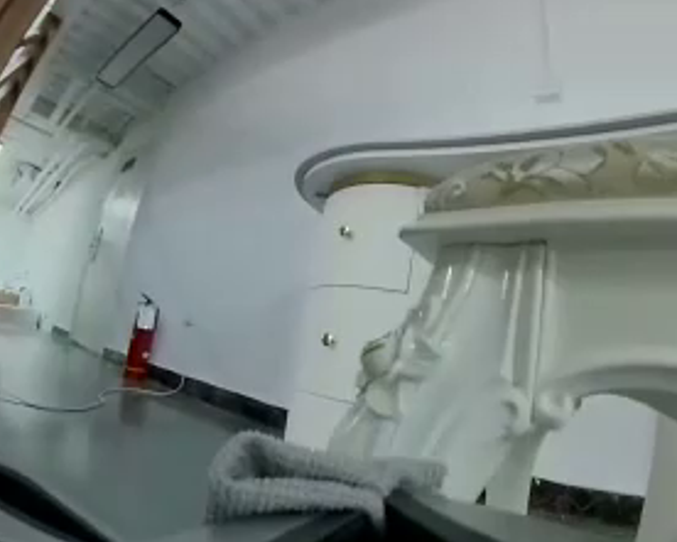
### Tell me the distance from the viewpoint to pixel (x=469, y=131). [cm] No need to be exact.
Looks like 126 centimeters.

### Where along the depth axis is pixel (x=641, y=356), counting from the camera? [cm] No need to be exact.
9 centimeters.

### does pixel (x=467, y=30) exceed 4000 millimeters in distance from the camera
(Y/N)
N

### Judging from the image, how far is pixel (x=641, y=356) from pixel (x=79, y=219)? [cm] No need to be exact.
Estimated: 524 centimeters.

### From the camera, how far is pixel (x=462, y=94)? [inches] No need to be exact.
Approximately 53 inches.

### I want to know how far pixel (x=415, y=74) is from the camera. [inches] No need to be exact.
The camera is 60 inches from pixel (x=415, y=74).

